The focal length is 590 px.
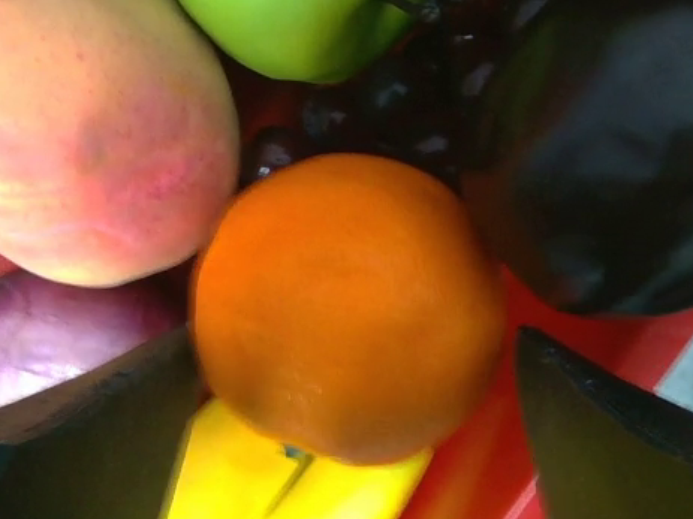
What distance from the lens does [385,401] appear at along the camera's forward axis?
0.117 metres

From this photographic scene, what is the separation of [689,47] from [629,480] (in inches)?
2.48

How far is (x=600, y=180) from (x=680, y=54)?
21 millimetres

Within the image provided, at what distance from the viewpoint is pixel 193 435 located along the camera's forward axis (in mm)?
171

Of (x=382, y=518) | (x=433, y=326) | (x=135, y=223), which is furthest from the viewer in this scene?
(x=382, y=518)

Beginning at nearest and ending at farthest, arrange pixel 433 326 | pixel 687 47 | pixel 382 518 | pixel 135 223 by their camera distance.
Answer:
pixel 687 47
pixel 433 326
pixel 135 223
pixel 382 518

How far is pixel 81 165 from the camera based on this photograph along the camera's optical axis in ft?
0.422

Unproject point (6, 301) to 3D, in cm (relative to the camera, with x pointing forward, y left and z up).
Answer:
(16.2, 9.2, -1.1)

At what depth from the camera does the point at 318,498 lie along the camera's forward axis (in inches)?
6.71

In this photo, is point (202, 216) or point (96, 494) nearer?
point (96, 494)

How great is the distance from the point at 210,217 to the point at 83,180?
3.3 cm

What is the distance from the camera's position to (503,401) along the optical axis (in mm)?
177

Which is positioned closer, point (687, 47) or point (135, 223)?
point (687, 47)

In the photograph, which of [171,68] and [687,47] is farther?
[171,68]

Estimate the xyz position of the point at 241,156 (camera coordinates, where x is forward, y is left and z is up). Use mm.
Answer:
(165, 29, 29)

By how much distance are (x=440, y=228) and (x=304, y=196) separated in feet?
0.095

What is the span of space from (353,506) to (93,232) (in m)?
0.103

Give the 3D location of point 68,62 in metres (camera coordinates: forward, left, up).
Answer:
(0.123, 0.057, 0.040)

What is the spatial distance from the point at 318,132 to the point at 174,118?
4.6 centimetres

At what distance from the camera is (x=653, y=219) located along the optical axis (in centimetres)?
9.0

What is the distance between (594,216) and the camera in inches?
3.71

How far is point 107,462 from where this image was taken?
103 mm

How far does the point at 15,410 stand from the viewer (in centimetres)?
9.4
